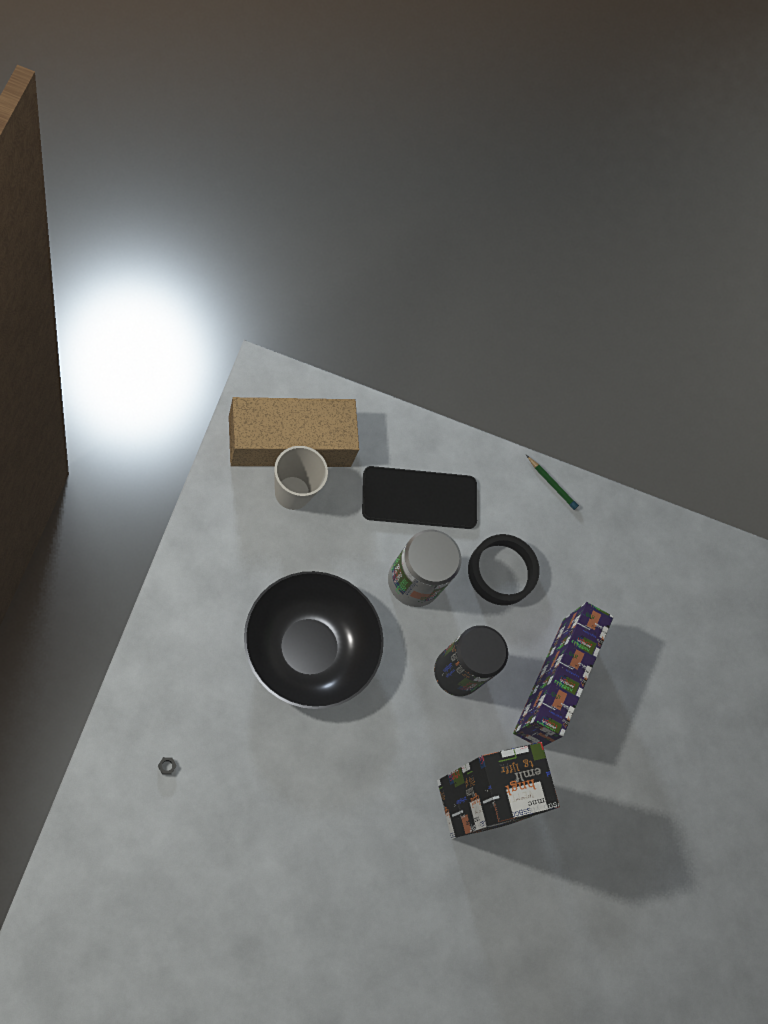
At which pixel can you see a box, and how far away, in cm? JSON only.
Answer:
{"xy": [292, 427], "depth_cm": 163.1}

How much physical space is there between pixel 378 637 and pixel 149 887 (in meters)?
0.408

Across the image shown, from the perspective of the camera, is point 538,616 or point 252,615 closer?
point 252,615

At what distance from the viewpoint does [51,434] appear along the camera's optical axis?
7.083 feet

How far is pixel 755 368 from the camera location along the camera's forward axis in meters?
2.895

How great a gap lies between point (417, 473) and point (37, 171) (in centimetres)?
62.2

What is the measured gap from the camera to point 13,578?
2.301 meters

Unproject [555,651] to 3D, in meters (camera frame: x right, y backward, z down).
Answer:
(0.225, -1.627, 0.183)

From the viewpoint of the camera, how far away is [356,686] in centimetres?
156.4

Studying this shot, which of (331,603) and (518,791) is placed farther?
(331,603)

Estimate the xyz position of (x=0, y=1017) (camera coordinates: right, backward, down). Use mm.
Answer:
(-428, -1387, 565)

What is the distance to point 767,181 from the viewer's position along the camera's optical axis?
3092mm

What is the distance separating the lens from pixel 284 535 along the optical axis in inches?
64.80

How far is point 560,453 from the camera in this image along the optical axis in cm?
271.4

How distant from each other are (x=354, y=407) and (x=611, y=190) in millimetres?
1581

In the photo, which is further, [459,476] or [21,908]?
[459,476]

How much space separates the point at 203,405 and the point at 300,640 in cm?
108.9

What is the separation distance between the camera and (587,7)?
3.164 metres
